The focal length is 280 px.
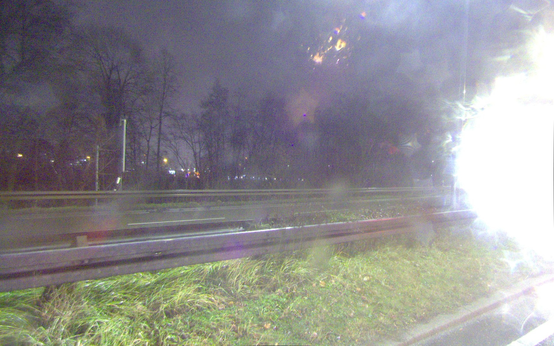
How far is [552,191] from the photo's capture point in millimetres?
10911

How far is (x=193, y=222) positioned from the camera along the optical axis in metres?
8.09

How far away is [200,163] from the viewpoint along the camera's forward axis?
18315 mm

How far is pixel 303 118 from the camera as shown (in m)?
52.8

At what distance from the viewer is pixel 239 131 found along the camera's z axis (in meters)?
40.8

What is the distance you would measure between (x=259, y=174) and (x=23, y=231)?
15.4 meters

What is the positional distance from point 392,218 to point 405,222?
0.53 m

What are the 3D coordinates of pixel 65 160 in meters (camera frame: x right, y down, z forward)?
(-10.69, -0.70, 14.21)

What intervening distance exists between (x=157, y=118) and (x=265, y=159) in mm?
18788

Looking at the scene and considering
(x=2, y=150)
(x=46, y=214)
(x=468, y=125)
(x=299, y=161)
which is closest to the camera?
(x=46, y=214)

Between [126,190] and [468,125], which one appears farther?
[468,125]

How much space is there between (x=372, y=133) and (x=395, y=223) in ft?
76.9

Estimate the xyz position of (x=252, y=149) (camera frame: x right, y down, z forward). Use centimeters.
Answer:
(-223, -206, 2378)

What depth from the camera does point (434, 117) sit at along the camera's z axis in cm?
3741

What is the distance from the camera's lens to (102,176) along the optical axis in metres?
12.8

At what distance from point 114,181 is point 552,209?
1633cm

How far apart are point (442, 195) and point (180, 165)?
14326mm

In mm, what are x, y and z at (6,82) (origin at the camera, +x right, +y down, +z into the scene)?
(-17341, -5678, 18072)

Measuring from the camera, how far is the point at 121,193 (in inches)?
473

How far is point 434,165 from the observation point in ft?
125

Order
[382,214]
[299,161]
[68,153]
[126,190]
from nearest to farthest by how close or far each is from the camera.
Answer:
1. [382,214]
2. [126,190]
3. [68,153]
4. [299,161]

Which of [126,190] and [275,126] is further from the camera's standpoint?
[275,126]

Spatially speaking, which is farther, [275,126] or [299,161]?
[275,126]
